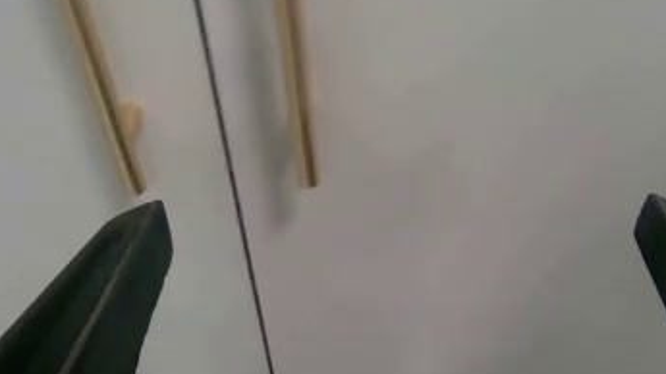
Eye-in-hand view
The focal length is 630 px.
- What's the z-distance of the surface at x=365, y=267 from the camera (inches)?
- Maybe 14.0 in.
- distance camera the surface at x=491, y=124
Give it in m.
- It's 0.300 m away.
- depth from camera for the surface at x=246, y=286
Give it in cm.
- 35.9 cm or so.
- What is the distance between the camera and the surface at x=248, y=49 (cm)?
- Close to 27.1 cm.
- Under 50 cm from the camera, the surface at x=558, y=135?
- yes
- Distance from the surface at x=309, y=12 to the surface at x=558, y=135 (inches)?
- Estimated: 5.4 in.
